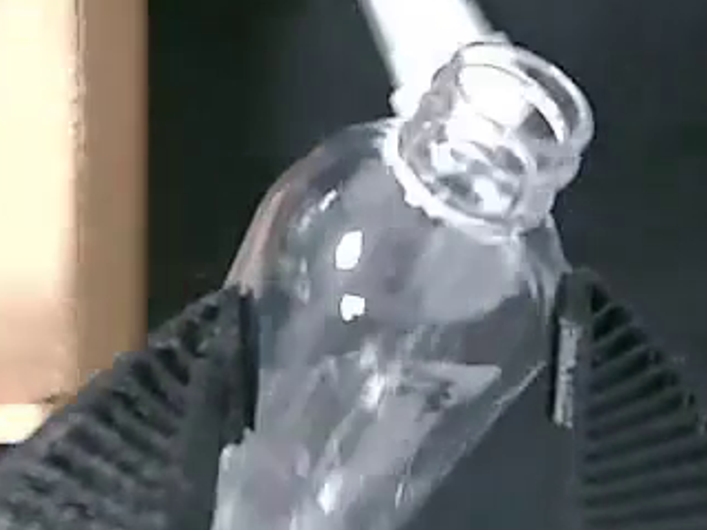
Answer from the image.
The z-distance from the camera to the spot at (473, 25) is 8 in.
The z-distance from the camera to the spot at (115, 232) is 7 in.
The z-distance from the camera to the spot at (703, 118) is 8 in.
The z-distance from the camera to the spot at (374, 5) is 8 in.
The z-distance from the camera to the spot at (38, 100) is 8 in.
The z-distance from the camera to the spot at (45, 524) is 4 in.
